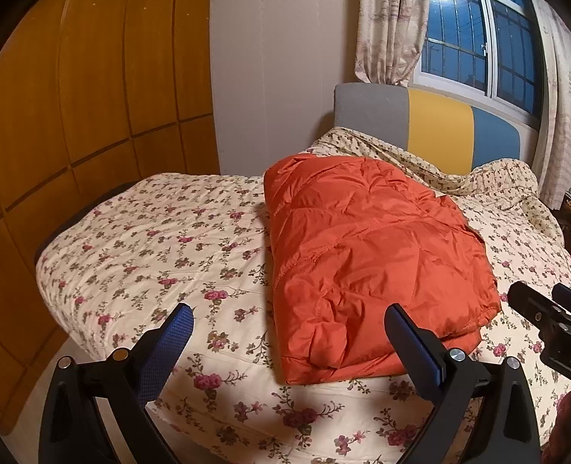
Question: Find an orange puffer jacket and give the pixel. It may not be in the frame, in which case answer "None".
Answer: (369, 253)

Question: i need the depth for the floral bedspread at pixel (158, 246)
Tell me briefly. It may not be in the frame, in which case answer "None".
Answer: Maybe 15.4 inches.

